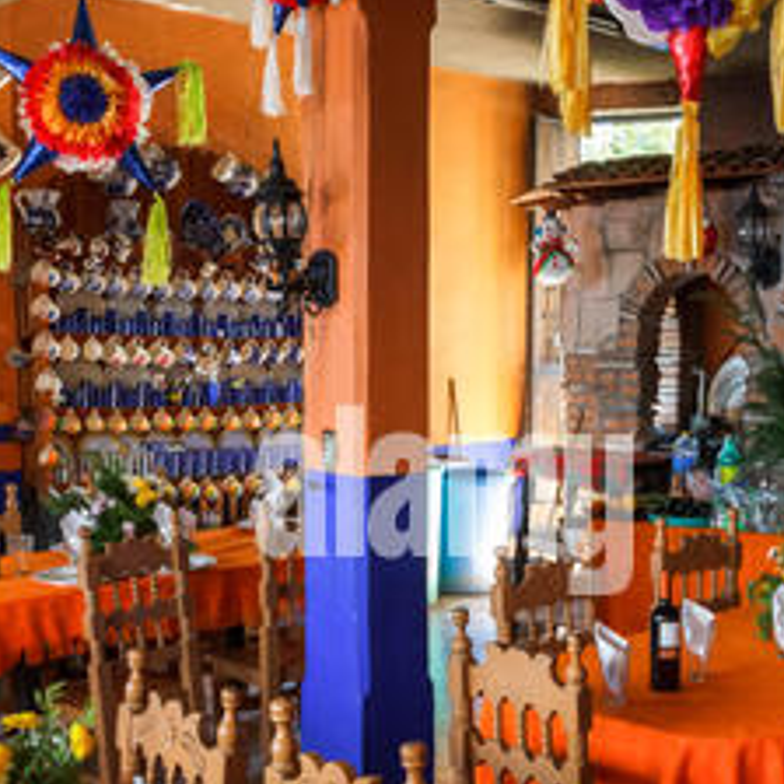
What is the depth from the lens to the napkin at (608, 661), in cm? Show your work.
Edges: (611, 628), (611, 697)
Physical span across the view ≈ 16.6 cm
Span in the image = 697 − 628 = 69 px
Focal length ≈ 1330 px
Distance = focal length × physical span ÷ span in the image = 1330 × 16.6 ÷ 69 = 320.0 cm
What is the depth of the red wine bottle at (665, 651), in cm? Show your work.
Edges: (666, 598), (665, 692)
Physical span across the view ≈ 23.2 cm
Span in the image = √((666 − 665)² + (692 − 598)²) = 94 px
Distance = focal length × physical span ÷ span in the image = 1330 × 23.2 ÷ 94 = 328.3 cm
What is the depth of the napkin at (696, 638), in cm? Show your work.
Edges: (698, 603), (698, 678)
Physical span across the view ≈ 19.5 cm
Span in the image = 678 − 603 = 75 px
Distance = focal length × physical span ÷ span in the image = 1330 × 19.5 ÷ 75 = 345.8 cm
